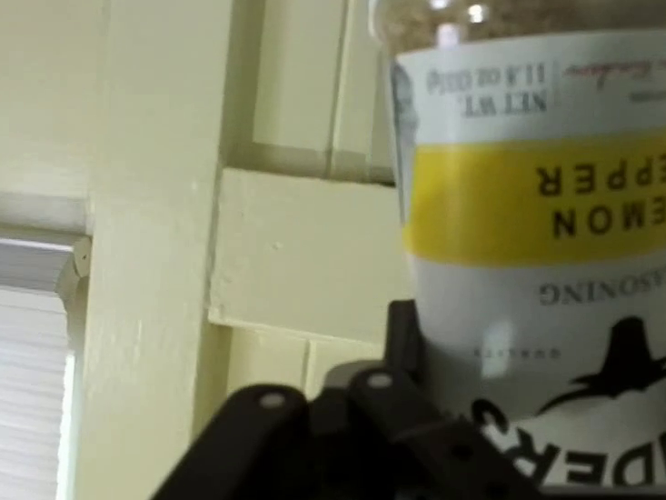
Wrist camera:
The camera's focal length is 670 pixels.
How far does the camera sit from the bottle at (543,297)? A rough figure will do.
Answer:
Seen from the camera, the bottle at (543,297) lies at a depth of 5 in.
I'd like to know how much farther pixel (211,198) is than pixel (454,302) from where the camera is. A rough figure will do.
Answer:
The depth gap between pixel (454,302) and the farther pixel (211,198) is 12 in.
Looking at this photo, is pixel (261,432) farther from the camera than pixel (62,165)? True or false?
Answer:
false
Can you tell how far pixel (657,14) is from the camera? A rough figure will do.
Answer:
The camera sees pixel (657,14) at a depth of 5 in.
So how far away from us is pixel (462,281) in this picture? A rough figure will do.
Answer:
Along the camera's viewing axis, pixel (462,281) is 5 in out.
